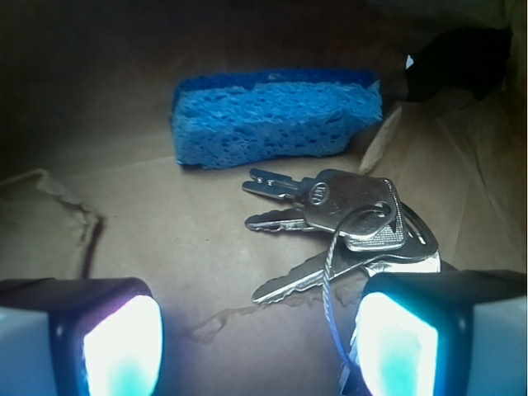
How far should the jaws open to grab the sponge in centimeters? 3.0 centimeters
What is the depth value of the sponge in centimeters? 8.4 centimeters
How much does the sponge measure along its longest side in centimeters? 7.1 centimeters
